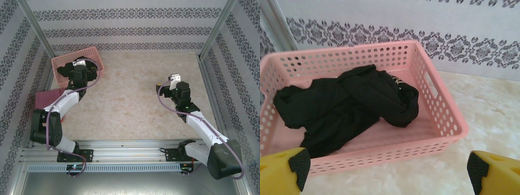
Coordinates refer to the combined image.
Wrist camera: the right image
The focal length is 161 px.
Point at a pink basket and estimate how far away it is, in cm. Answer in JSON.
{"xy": [440, 109], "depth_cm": 28.7}
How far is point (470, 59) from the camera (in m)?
0.40
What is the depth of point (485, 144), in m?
0.30
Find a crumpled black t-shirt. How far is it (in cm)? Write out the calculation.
Position in the image: (349, 105)
Endpoints: (288, 127), (407, 84)
Size in pixels = √((407 - 288)² + (127 - 84)²) = 127 px
Physical size ≈ 23.8 cm
Depth = focal length × physical size / size in pixels = 161 × 23.8 / 127 = 30.2 cm
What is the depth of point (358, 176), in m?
0.26
